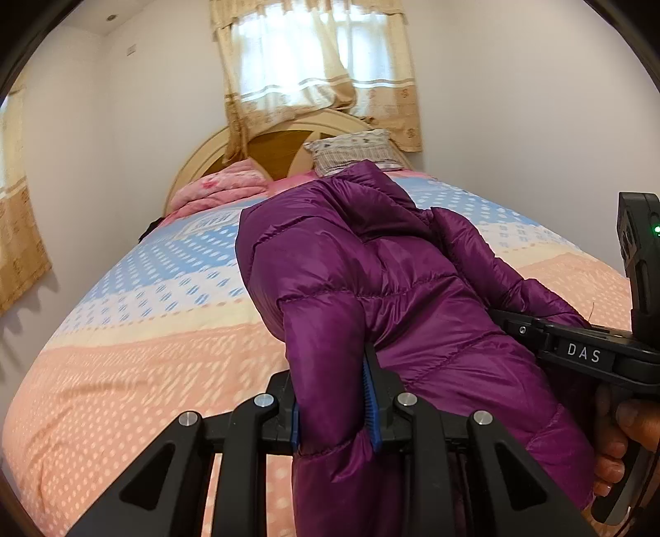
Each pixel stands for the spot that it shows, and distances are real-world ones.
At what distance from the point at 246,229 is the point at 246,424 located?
0.13 meters

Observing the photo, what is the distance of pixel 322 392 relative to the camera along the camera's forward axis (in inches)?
3.41

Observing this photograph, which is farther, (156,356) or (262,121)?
(262,121)

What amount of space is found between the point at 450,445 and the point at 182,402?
297mm

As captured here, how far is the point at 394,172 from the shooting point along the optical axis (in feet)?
4.56

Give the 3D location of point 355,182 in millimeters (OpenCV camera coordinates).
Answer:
(17, -77, 182)

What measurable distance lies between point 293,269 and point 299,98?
1.78m

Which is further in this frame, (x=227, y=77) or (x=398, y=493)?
(x=227, y=77)

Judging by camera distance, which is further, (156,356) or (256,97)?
(256,97)

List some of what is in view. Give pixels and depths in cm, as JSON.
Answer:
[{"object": "dotted bedspread", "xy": [124, 331], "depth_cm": 37.3}, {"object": "puffy purple quilted jacket", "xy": [371, 289], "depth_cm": 13.4}]

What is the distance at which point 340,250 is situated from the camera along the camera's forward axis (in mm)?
135

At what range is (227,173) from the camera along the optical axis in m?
1.29

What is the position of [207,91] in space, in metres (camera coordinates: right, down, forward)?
(-0.900, -1.387, 1.270)

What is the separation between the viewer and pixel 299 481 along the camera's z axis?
3.01 inches

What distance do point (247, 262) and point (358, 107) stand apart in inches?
74.74

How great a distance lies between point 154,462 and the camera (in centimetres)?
4.3

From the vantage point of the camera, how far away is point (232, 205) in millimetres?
1143

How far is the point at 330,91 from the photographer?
1.37 m
